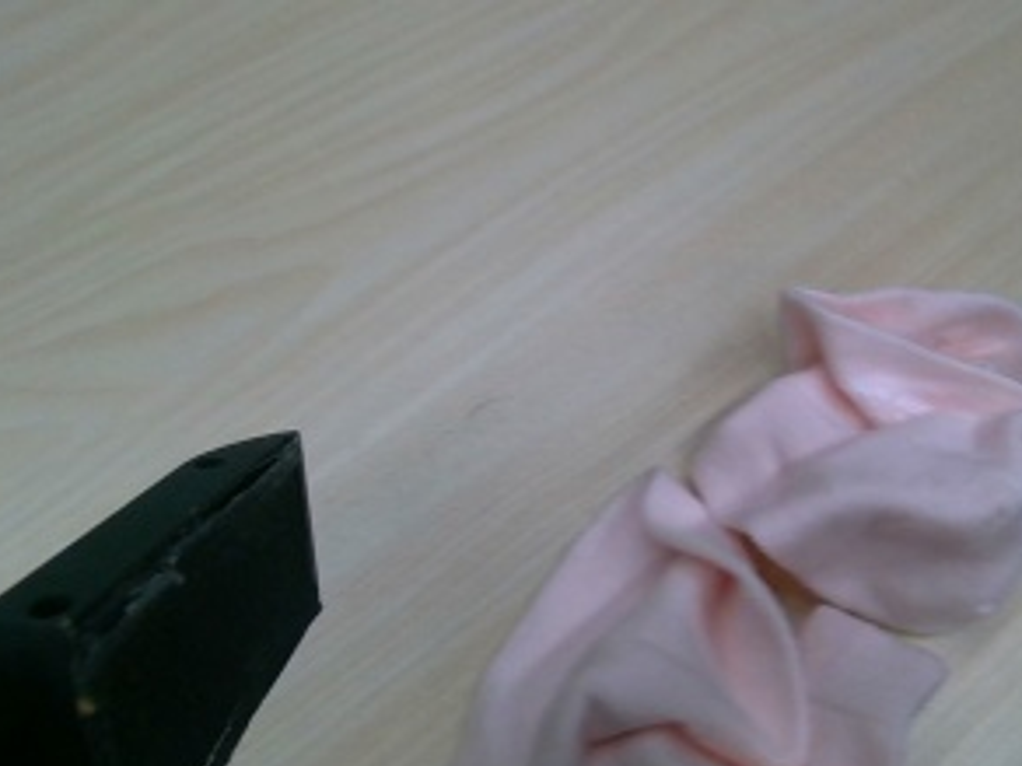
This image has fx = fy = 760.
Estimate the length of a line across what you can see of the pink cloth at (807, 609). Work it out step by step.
Physical size ≈ 8.4 cm
Edges: (610, 506), (939, 678)
Size in the image = sqrt((939 - 610)^2 + (678 - 506)^2) = 371 px
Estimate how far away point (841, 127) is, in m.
0.247
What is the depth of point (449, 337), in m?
0.199
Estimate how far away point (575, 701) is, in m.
0.156
